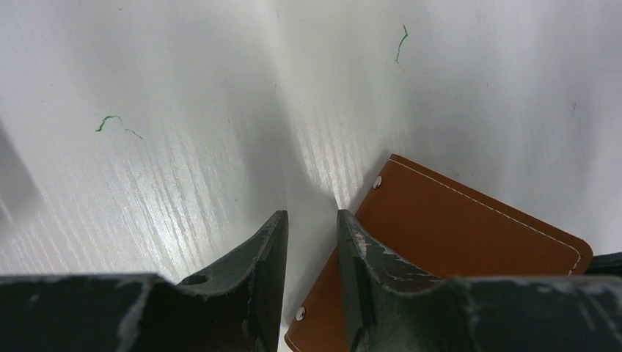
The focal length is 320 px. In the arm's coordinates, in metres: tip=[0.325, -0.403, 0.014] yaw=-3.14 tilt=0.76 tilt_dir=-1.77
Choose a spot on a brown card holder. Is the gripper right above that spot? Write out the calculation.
Brown card holder: at (458, 234)
Spot straight below the gripper: (310, 214)
Gap right in the picture ≈ 0.054 m
Gap up in the picture ≈ -0.001 m
Picture right, in the arm's axes = (cos(yaw), sin(yaw)) = (cos(-3.14), sin(-3.14)) = (-1.000, -0.002)
Picture up, in the arm's axes = (-sin(yaw), cos(yaw)) = (0.002, -1.000)
Move = gap right × picture right + gap up × picture up = 0.054 × (-1.000, -0.002) + (-0.001) × (0.002, -1.000) = (-0.054, 0.001) m
New position = tip + move = (0.325, -0.403) + (-0.054, 0.001) = (0.271, -0.402) m
Length of the move = √((-0.054)² + 0.001²) = 0.054 m
Lined up (within 0.02 m)? 0.054 ≥ 0.02, so no
